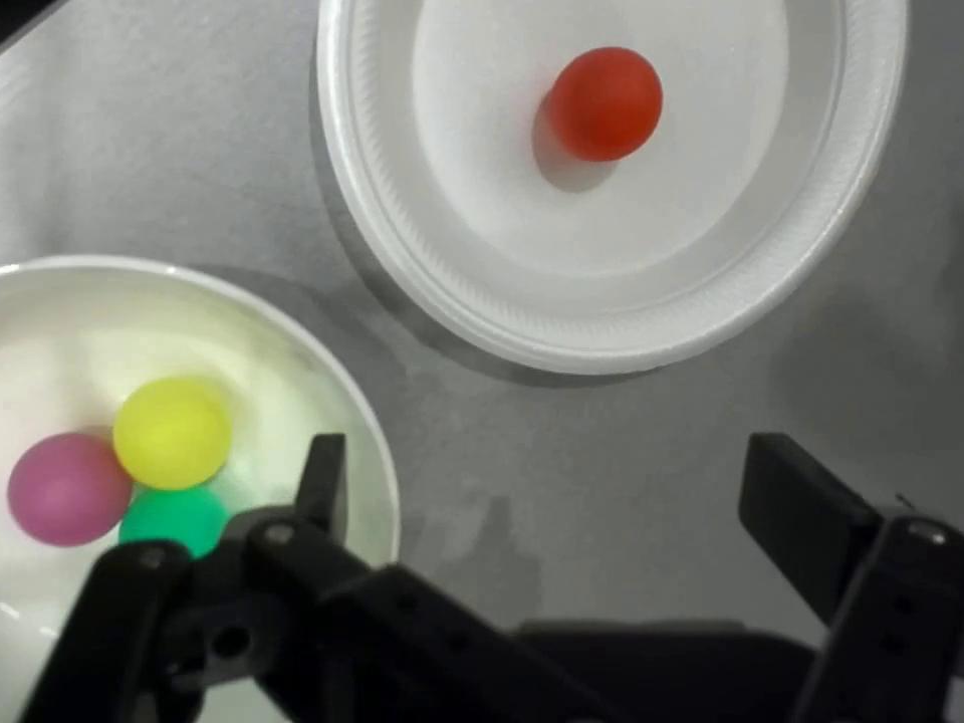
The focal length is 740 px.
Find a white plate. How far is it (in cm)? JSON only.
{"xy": [608, 321], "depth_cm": 29.8}
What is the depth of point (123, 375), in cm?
27.1
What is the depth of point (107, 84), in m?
0.256
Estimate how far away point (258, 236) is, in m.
0.281
